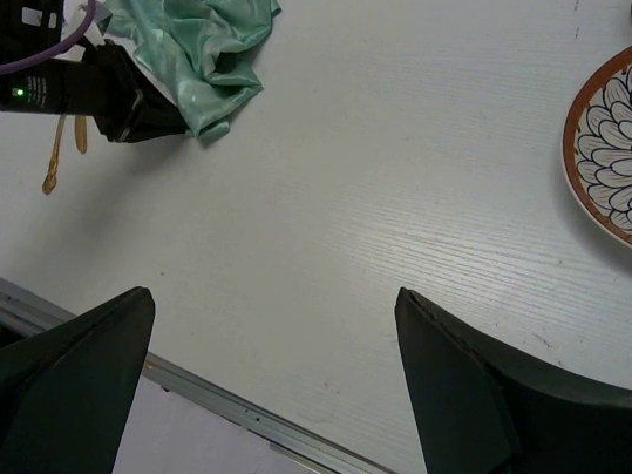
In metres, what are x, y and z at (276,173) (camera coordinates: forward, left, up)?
(0.512, 0.045, 0.071)

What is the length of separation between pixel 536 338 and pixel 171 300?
0.36 metres

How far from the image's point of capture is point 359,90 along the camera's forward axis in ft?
1.66

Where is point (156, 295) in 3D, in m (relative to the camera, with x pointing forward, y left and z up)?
(0.517, 0.183, -0.067)

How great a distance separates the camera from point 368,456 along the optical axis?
39.0cm

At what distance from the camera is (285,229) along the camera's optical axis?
48.6cm

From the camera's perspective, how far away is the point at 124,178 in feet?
1.94

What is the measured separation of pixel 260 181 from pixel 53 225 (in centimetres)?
31.8

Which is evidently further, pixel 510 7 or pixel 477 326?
pixel 510 7

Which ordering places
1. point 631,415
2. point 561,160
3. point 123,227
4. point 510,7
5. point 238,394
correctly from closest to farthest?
point 631,415
point 561,160
point 238,394
point 510,7
point 123,227

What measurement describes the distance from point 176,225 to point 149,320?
0.41m

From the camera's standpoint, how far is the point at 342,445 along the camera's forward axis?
39.9 centimetres

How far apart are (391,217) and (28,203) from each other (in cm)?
52.8

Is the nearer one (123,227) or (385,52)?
(385,52)

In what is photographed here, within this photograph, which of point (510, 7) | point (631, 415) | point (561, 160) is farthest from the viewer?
point (510, 7)

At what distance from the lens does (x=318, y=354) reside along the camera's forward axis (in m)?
0.43

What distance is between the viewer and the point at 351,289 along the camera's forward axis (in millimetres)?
441

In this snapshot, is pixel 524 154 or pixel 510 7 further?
pixel 510 7

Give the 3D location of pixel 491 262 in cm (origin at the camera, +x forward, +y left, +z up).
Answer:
(40.7, -15.3, -2.2)

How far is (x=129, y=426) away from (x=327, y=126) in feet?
1.26

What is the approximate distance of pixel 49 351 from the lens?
8.7cm

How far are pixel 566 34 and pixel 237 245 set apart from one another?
38.5 centimetres

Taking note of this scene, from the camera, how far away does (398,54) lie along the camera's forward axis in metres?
0.50
